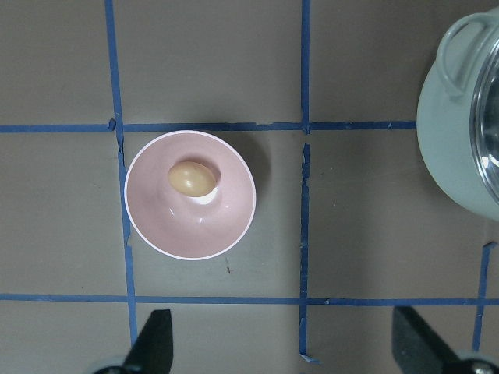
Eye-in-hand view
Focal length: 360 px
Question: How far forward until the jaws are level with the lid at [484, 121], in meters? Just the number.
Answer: 0.173

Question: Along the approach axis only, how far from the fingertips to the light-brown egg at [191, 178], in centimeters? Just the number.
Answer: 28.6

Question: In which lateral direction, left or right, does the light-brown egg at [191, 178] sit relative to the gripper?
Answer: left

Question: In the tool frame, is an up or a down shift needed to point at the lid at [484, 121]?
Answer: up

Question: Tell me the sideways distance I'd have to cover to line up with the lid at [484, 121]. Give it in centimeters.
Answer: right by 19.7

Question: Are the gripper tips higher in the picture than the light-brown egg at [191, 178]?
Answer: no

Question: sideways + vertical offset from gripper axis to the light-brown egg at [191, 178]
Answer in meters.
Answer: left by 0.086; up by 0.039

